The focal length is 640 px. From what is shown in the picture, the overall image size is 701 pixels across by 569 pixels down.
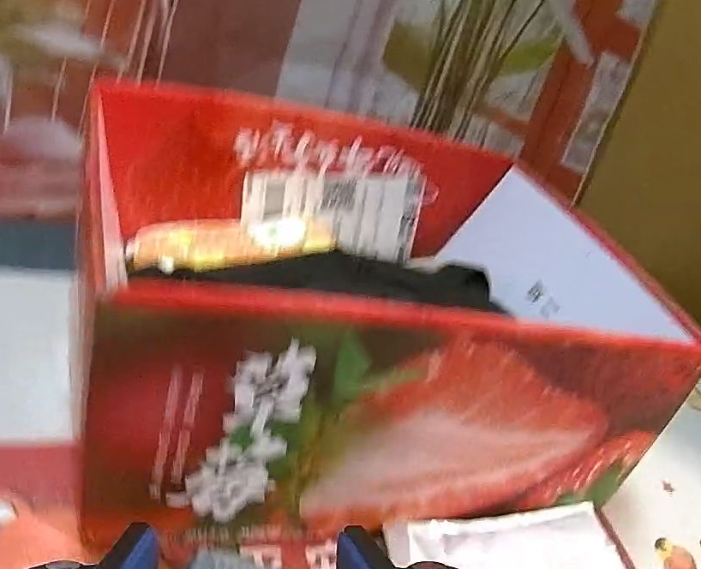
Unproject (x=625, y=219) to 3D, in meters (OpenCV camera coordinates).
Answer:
(0.322, -0.083, 0.704)

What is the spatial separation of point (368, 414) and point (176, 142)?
21.4 centimetres

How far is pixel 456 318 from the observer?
0.202 m

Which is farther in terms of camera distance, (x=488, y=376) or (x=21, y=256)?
(x=21, y=256)

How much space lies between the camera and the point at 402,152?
15.88 inches

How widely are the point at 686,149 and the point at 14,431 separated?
704mm

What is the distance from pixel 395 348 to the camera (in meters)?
0.200

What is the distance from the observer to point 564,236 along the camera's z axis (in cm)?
39.1

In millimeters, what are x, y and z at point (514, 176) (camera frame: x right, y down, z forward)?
(115, -77, 435)

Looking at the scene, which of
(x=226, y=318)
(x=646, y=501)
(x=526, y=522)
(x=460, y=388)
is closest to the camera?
(x=226, y=318)

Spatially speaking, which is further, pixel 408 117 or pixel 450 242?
pixel 408 117

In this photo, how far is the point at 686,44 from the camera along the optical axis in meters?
0.610

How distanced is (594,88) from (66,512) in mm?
628

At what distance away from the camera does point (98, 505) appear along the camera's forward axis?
199 millimetres

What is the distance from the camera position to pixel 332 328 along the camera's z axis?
7.43 inches

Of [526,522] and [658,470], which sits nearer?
[526,522]

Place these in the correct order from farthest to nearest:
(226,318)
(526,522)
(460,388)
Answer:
(526,522), (460,388), (226,318)

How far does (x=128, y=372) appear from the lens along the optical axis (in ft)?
0.573

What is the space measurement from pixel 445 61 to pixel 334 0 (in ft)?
0.394

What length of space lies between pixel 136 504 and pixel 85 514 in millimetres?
19

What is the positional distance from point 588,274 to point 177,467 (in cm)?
26.6

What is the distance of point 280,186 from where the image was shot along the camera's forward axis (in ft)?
1.268

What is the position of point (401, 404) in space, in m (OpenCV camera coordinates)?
(0.018, 0.040, 0.215)
